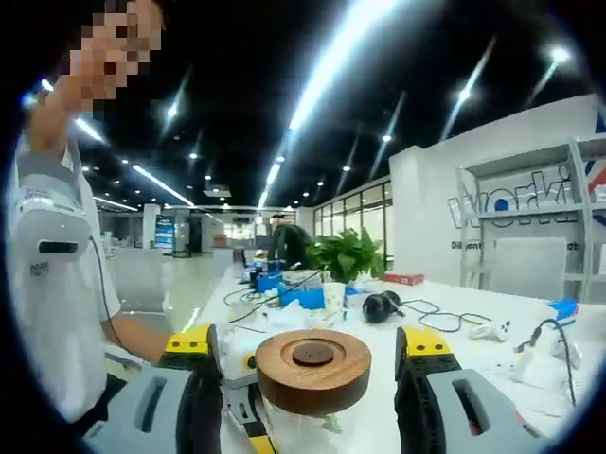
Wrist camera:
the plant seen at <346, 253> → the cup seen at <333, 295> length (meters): 0.3
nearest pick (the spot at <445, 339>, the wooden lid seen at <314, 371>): wooden lid seen at <314, 371>
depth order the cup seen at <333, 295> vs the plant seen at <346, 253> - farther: plant
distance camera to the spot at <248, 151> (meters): 3.4
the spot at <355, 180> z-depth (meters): 4.9
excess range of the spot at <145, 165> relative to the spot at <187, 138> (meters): 0.5
